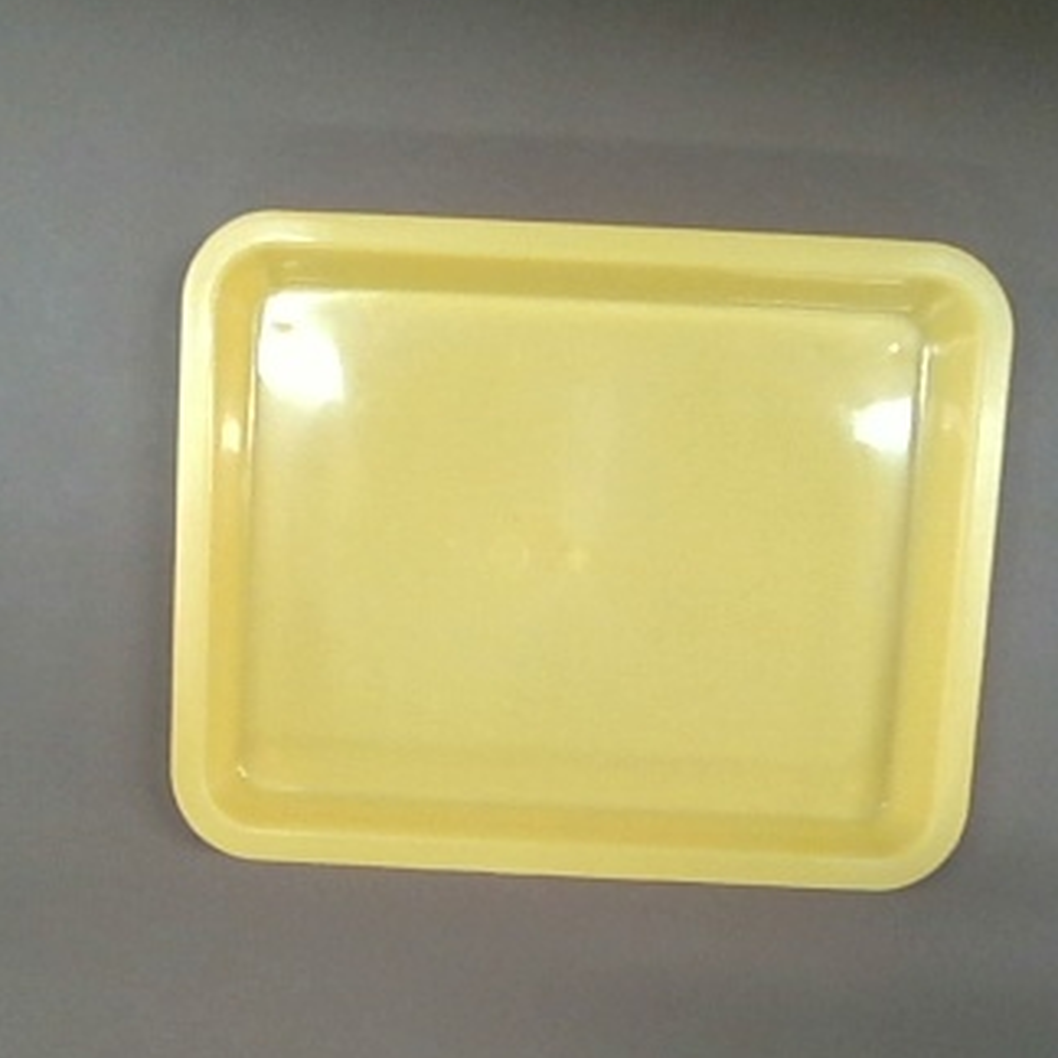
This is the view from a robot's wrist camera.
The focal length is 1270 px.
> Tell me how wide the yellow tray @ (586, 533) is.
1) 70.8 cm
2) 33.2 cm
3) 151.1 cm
2)
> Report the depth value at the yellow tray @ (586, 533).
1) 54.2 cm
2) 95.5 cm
1)
